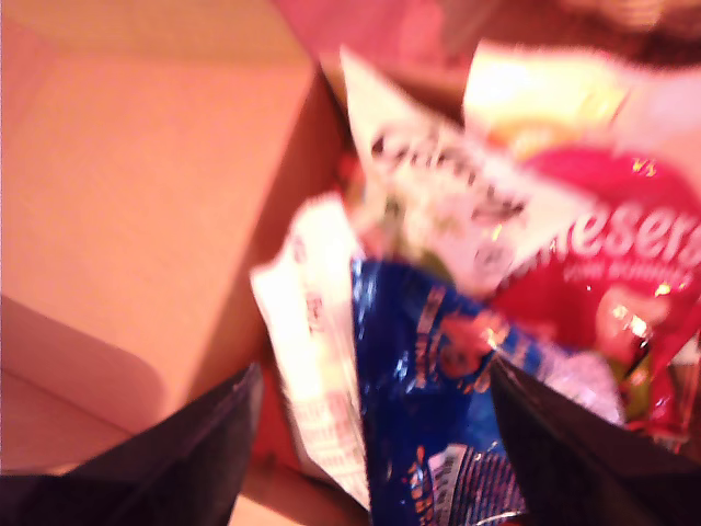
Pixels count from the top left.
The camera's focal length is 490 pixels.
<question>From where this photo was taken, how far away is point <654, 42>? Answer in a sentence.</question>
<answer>I'd say 27.8 cm.</answer>
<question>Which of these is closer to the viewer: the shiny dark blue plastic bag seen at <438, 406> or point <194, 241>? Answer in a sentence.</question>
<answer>The shiny dark blue plastic bag seen at <438, 406> is nearer.</answer>
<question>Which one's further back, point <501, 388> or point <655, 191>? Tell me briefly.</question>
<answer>point <655, 191></answer>
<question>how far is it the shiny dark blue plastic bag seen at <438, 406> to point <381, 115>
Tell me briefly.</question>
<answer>13.5 cm or so.</answer>
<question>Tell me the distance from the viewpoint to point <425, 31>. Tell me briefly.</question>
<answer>Maybe 31.9 cm.</answer>
